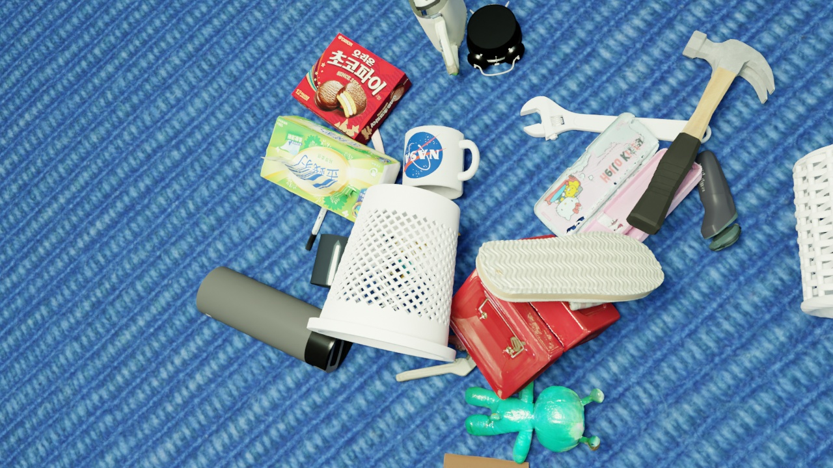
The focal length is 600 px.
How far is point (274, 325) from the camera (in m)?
0.880
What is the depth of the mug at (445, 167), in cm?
89.8
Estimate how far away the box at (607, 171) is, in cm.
85.1
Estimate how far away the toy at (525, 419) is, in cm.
81.3
